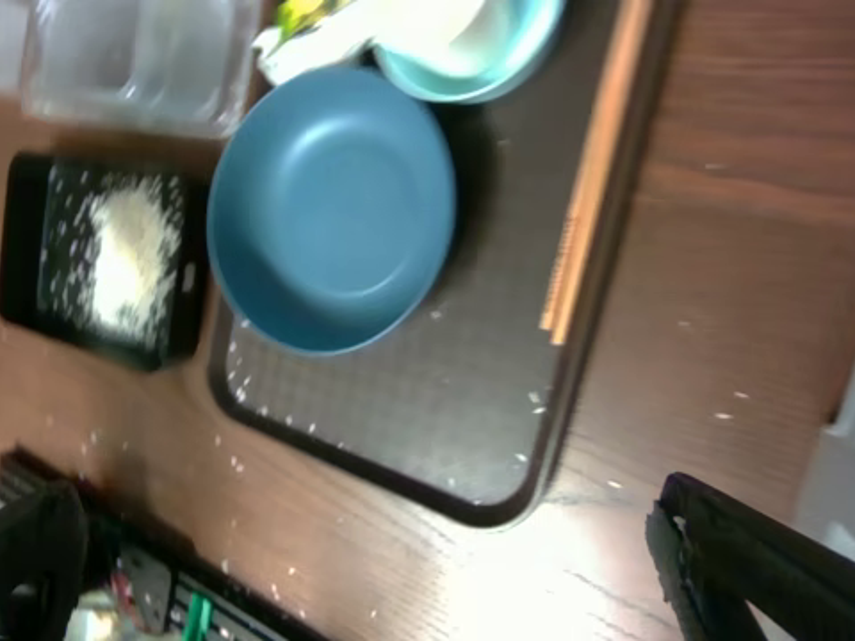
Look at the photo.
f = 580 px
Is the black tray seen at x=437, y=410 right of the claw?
Yes.
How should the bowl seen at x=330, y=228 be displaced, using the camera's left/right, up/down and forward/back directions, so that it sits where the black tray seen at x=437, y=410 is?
Right by 79 millimetres; down by 137 millimetres; back by 40 millimetres.
